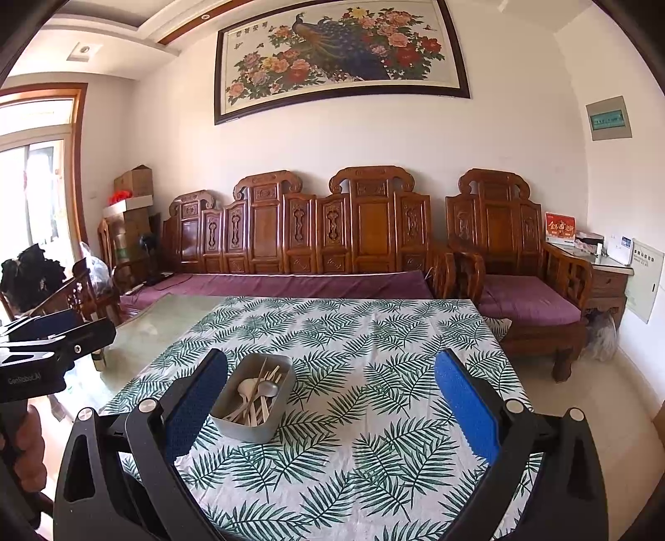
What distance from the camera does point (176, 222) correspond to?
72.30 inches

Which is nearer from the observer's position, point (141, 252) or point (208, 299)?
point (208, 299)

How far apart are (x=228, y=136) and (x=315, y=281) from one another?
1276 mm

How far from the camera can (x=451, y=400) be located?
96mm

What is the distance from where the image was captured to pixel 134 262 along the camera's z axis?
1585 millimetres

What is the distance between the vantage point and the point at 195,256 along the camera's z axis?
5.982 feet

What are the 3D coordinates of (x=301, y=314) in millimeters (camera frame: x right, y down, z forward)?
(-98, 112, 854)

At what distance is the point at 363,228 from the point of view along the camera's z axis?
1515mm

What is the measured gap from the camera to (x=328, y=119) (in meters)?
1.416

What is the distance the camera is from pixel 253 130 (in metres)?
1.530

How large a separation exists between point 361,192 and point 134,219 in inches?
72.54

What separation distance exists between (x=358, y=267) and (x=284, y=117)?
113.4 cm

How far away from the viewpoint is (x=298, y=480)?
309mm

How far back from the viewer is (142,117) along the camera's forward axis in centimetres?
164.6

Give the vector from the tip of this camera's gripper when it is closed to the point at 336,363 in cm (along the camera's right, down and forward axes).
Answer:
(1.3, 16.3, 46.6)

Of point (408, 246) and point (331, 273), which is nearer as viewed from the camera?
point (408, 246)

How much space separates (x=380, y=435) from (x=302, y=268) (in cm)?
132.0

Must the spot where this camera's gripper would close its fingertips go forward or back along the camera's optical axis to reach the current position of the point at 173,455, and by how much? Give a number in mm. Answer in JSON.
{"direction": "back", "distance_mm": 72}

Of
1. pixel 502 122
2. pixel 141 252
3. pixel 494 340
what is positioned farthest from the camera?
pixel 141 252

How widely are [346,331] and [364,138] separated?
49.11 inches

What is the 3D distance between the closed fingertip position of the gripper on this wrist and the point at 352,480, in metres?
0.322

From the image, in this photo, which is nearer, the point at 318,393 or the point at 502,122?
the point at 318,393

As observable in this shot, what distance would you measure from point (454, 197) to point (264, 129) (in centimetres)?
134.0

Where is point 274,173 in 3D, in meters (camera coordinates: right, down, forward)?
(-0.374, -0.717, 1.576)

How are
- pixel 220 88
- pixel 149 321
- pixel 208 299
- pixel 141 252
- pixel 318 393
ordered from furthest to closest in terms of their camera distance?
1. pixel 141 252
2. pixel 220 88
3. pixel 208 299
4. pixel 149 321
5. pixel 318 393

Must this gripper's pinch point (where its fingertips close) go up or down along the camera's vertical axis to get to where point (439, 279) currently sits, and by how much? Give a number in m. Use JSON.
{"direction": "up", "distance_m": 0.042}

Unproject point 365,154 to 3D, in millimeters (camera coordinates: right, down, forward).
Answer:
(215, -786, 1450)
